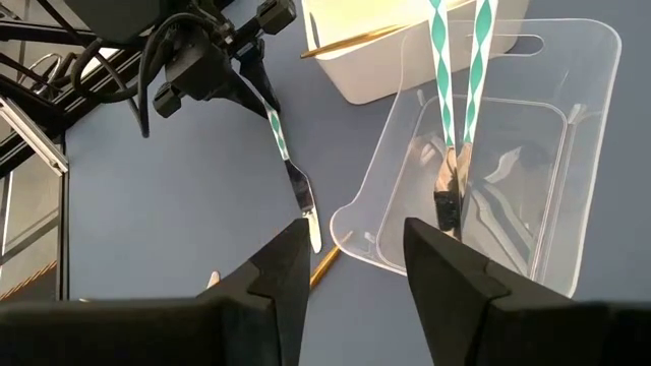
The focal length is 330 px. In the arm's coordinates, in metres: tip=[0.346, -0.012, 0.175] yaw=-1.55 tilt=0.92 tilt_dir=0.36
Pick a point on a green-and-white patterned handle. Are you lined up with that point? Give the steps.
Green-and-white patterned handle: at (277, 128)
Going straight down, the gripper lands at: (431, 305)
Error right in the image ~ -0.143 m
Error up in the image ~ 0.200 m
Image right, in the arm's axes = (cos(yaw), sin(yaw)) = (cos(-1.55), sin(-1.55)) = (0.021, -1.000)
Image up, in the arm's axes = (-sin(yaw), cos(yaw)) = (1.000, 0.021)
Move = error right * image right + error up * image up = -0.143 * (0.021, -1.000) + 0.200 * (1.000, 0.021) = (0.197, 0.147) m
New position = tip + move = (0.346, -0.012) + (0.197, 0.147) = (0.543, 0.135) m
Length of the move = sqrt(0.197**2 + 0.147**2) = 0.246 m
Lined up (within 0.02 m)? 0.246 >= 0.02, so no
